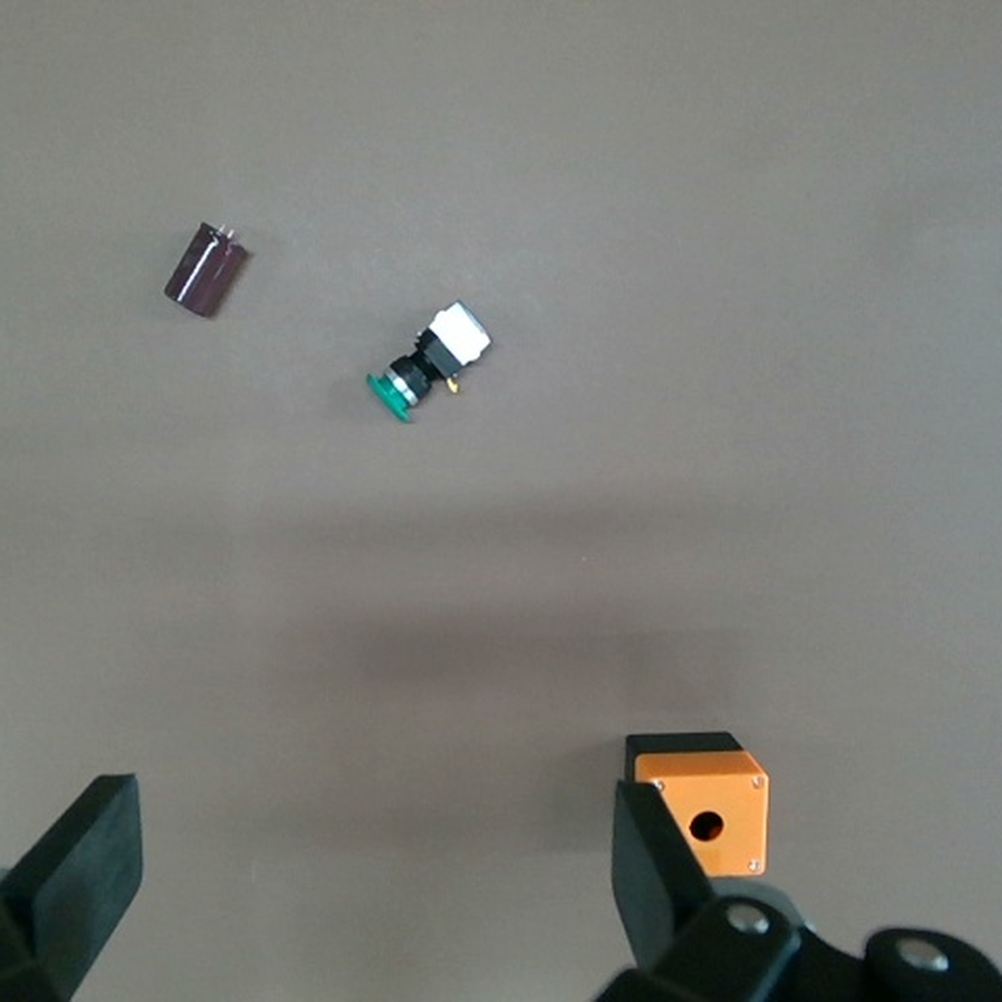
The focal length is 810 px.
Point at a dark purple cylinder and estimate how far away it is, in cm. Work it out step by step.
Position in the image: (207, 270)
Endpoints: (184, 308), (230, 231)
Size in the image = sqrt((230 - 184)^2 + (308 - 231)^2) = 90 px
Real size: about 5.6 cm
Distance = focal length * real size / size in the image = 810 * 5.6 / 90 = 50.4 cm
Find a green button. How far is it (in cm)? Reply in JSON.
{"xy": [428, 362], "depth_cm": 51.0}
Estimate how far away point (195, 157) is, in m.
0.51
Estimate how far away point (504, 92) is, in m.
0.50
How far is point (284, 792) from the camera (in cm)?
57.6
